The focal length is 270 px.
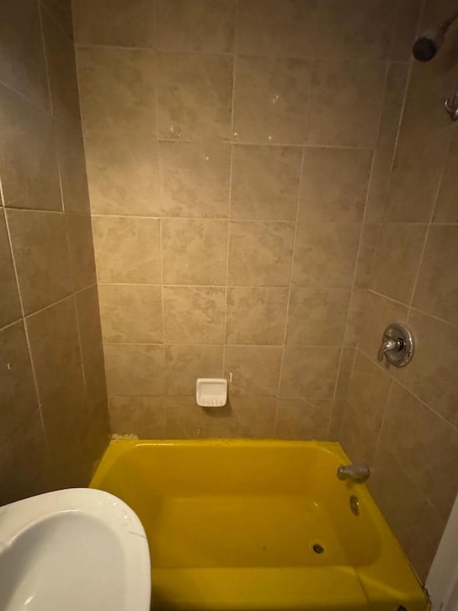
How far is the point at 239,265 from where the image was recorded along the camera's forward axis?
108 centimetres

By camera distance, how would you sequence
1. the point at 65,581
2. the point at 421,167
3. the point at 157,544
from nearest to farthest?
1. the point at 65,581
2. the point at 421,167
3. the point at 157,544

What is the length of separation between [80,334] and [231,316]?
1.86ft

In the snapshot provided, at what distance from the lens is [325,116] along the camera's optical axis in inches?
38.5

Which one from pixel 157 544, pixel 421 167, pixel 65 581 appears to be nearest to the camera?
pixel 65 581

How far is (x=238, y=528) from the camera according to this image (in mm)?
1176

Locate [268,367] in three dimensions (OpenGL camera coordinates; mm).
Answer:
(170, -274, -1193)

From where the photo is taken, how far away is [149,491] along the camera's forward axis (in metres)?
1.22

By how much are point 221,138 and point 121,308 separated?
0.74 m

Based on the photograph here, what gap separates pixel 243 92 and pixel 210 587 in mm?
1512

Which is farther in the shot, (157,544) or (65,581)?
(157,544)

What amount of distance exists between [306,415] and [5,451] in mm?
1113

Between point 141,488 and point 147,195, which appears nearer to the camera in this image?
point 147,195

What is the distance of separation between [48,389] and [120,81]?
101cm

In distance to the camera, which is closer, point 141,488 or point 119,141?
point 119,141

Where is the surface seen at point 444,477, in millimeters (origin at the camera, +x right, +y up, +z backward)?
(575, -460, -730)

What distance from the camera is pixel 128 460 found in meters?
1.17

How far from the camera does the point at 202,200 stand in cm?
102

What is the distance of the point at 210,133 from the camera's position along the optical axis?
967 millimetres

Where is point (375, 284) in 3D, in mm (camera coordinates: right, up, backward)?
(574, 80, -1086)

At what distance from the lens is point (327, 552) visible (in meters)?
1.12

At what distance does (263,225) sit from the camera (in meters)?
1.06

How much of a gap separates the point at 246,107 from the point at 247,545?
1703mm
